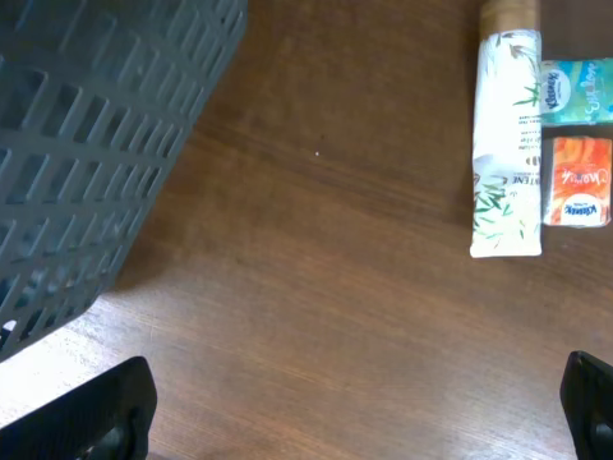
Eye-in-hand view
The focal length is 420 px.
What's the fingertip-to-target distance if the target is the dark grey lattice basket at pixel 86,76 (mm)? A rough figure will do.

201

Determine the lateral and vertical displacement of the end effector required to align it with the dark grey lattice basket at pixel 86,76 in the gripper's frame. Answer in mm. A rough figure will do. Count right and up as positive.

[-133, 52]

